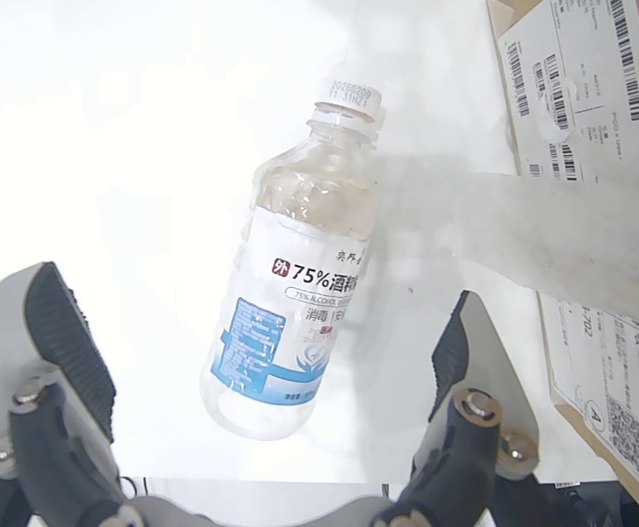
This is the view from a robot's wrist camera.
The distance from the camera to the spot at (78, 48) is 8 in.
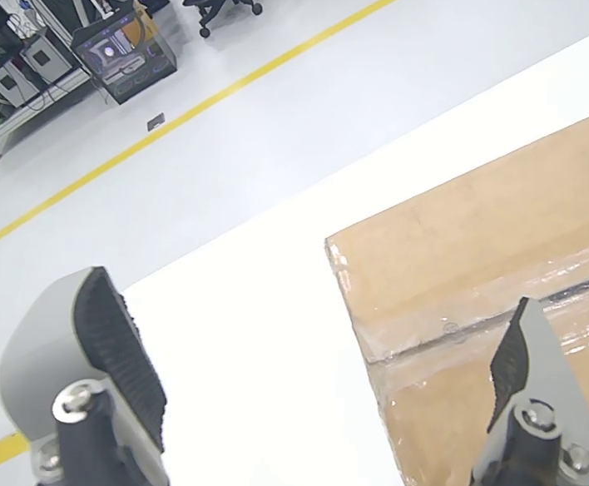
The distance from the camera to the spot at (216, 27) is 111 in.
